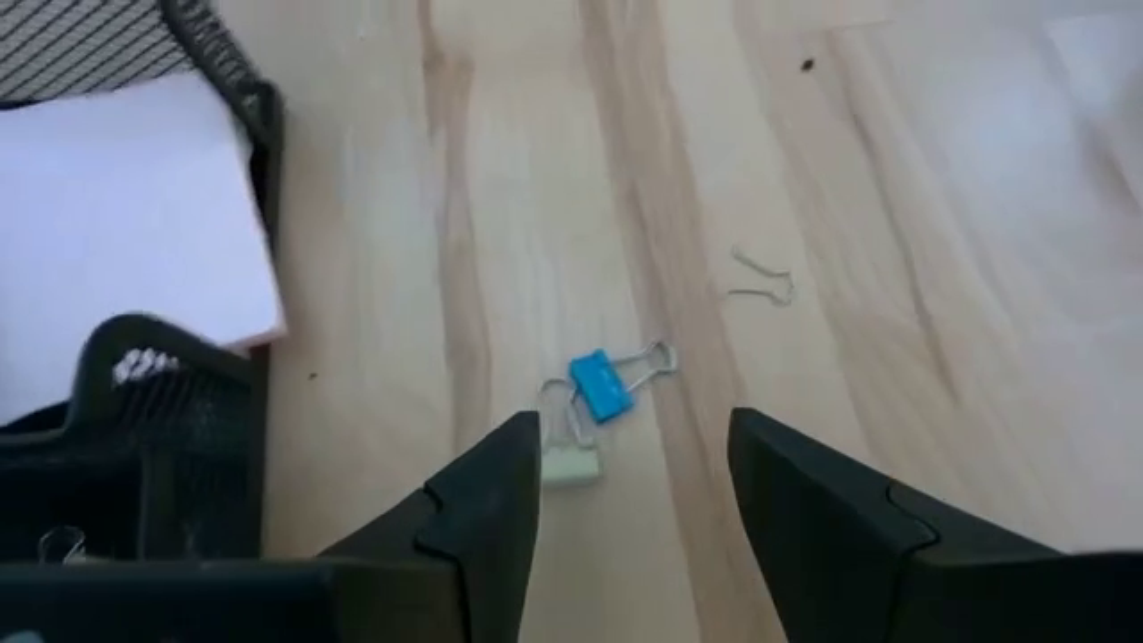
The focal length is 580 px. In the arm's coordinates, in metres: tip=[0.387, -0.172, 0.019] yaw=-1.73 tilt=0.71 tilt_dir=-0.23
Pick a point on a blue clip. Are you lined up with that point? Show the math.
Blue clip: at (602, 384)
Spot straight below the gripper: (614, 450)
Gap right in the image ≈ -0.002 m
Gap up in the image ≈ 0.015 m
Image right, in the arm's axes = (cos(yaw), sin(yaw)) = (cos(-1.73), sin(-1.73)) = (-0.159, -0.987)
Image up, in the arm's axes = (-sin(yaw), cos(yaw)) = (0.987, -0.159)
Move = gap right · image right + gap up · image up = -0.002 · (-0.159, -0.987) + 0.015 · (0.987, -0.159) = (0.015, 0.000) m
Goal = tip + move = (0.387, -0.172) + (0.015, 0.000) = (0.402, -0.172) m
Distance to move = √(0.015² + 0.000²) = 0.015 m
Lined up (within 0.02 m)? 0.015 < 0.02, so yes
